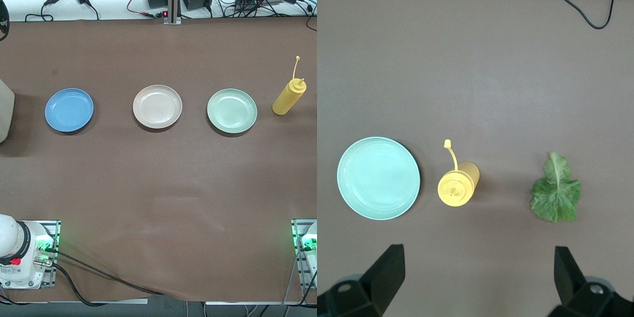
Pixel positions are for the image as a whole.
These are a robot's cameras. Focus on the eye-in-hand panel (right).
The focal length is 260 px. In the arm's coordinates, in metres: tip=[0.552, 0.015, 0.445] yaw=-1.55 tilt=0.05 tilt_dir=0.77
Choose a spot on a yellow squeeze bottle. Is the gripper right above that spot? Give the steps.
Yellow squeeze bottle: at (458, 188)
Going straight down, the gripper lands at: (499, 170)
Gap right in the picture ≈ -0.068 m
Gap up in the picture ≈ -0.011 m
Picture right, in the arm's axes = (cos(yaw), sin(yaw)) = (cos(-1.55), sin(-1.55)) = (0.021, -1.000)
Picture up, in the arm's axes = (-sin(yaw), cos(yaw)) = (1.000, 0.021)
Move = gap right * picture right + gap up * picture up = -0.068 * (0.021, -1.000) + (-0.011) * (1.000, 0.021) = (-0.012, 0.068) m
Target = tip + move = (0.552, 0.015) + (-0.012, 0.068) = (0.540, 0.083) m
Distance to move = sqrt((-0.012)^2 + 0.068^2) = 0.069 m
Lined up (within 0.02 m)? 0.069 >= 0.02, so no
